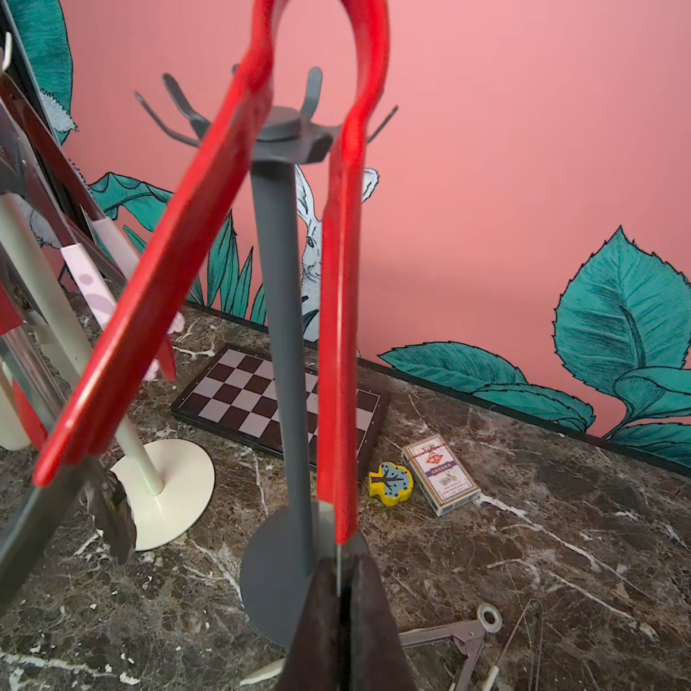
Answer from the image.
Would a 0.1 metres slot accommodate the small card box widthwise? Yes.
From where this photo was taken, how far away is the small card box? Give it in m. 0.480
